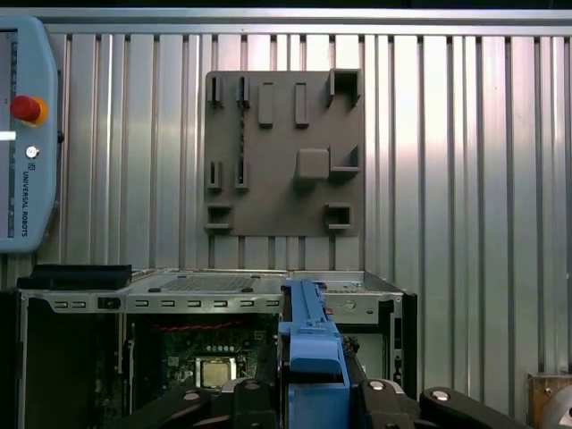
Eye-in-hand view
The camera is separated from the spot at <31, 183> by 16.8 inches.
With the spot at <62, 310> set to zero depth, the spot at <81, 245> sits at 6.7 inches.
The distance from the camera to the blue bracket at <313, 344> is 5.3 inches.
In this image, the depth of the teach pendant at <27, 134> is roughly 16.8 inches.
The spot at <492, 76> has a depth from the camera of 18.6 inches.
